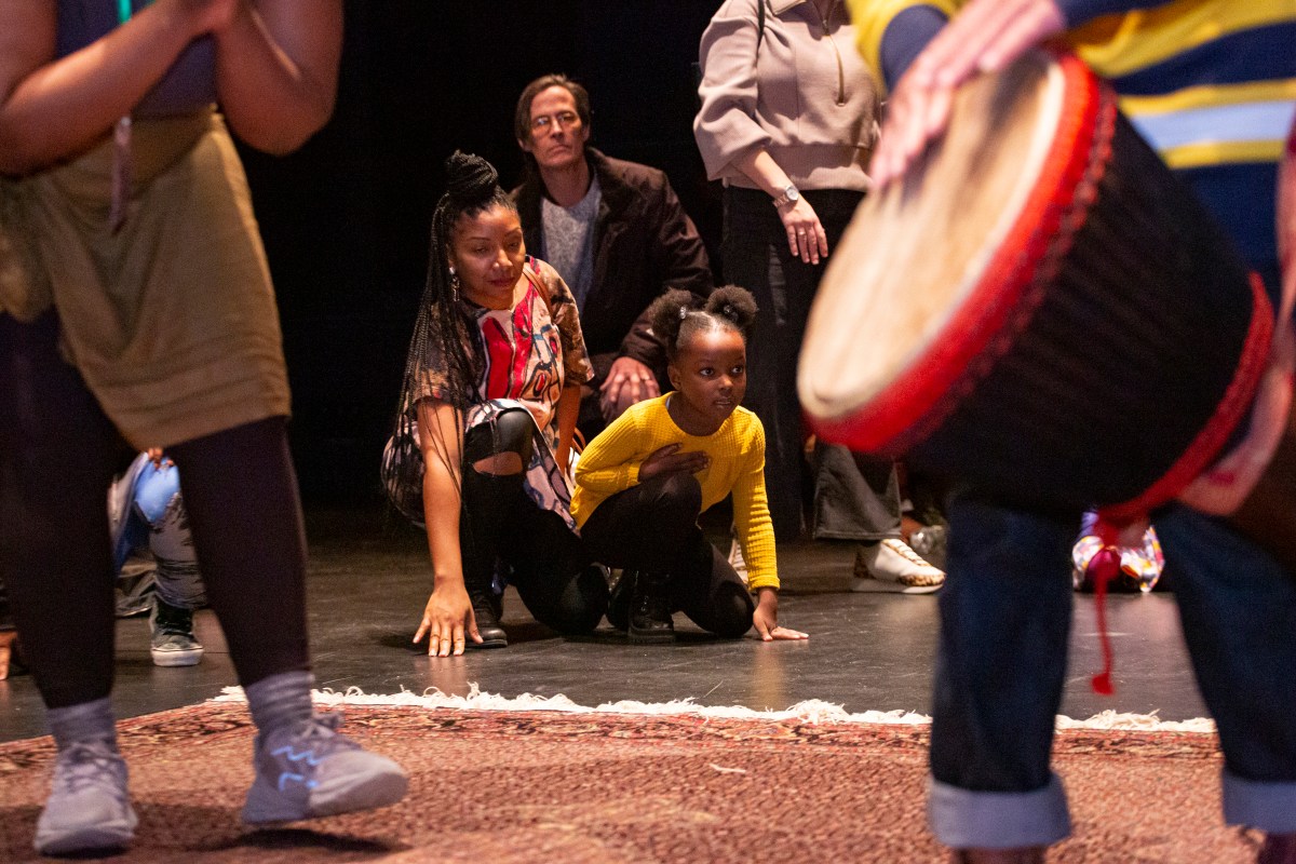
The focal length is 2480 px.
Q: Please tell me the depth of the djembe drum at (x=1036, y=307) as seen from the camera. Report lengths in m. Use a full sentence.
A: The djembe drum at (x=1036, y=307) sits 2.38m from the camera.
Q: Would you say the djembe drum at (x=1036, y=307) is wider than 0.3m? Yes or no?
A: yes
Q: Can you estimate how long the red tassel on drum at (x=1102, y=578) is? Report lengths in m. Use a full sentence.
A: The span of the red tassel on drum at (x=1102, y=578) along its longest direction is 0.19m.
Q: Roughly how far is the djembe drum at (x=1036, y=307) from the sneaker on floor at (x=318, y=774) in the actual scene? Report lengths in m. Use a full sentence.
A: The segment joining the djembe drum at (x=1036, y=307) and the sneaker on floor at (x=318, y=774) has a length of 1.19m.
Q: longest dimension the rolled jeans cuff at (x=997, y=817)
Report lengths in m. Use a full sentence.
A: Measured end to end, the rolled jeans cuff at (x=997, y=817) is approximately 0.15m.
